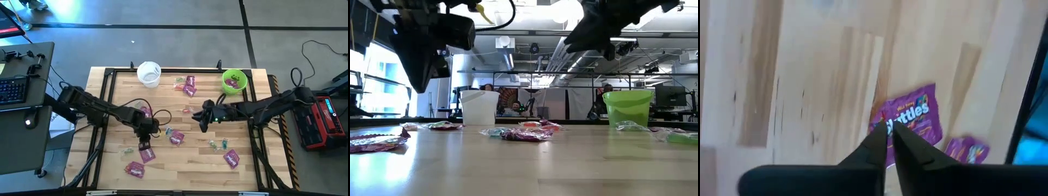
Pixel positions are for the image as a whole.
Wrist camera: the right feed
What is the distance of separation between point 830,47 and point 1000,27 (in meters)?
0.206

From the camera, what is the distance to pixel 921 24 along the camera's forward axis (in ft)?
0.579

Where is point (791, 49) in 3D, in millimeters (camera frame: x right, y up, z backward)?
(-68, 40, -142)

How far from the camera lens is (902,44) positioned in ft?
0.570

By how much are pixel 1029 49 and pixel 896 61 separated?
0.203 meters

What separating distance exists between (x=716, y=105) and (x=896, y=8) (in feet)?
0.554

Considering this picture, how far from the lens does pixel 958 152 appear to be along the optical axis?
0.220 metres

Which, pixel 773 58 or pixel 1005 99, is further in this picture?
pixel 1005 99

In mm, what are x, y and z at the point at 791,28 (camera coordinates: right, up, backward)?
(-66, 56, -139)

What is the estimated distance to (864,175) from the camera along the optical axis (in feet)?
0.115

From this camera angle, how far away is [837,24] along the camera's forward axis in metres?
0.150

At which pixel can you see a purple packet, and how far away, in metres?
(913,121), 0.191 metres

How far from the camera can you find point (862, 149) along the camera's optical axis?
2.73 inches

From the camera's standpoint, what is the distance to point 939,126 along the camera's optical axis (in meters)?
0.207

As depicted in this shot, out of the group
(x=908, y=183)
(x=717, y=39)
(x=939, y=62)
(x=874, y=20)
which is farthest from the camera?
(x=939, y=62)

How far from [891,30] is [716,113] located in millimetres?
160

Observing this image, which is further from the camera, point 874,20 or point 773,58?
point 874,20

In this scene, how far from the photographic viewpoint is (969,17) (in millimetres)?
195
